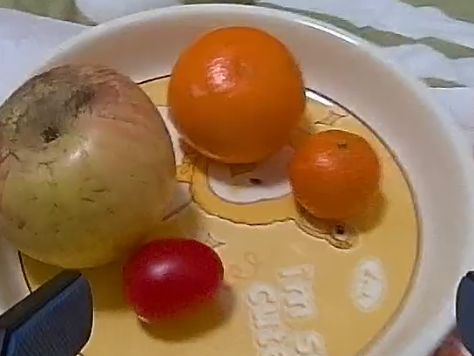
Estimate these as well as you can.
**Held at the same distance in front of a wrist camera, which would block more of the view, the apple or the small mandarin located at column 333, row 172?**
the apple

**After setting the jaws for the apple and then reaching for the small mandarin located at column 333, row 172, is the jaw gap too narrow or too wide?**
too wide

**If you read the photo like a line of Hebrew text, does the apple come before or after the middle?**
after

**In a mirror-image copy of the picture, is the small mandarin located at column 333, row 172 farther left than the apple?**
yes

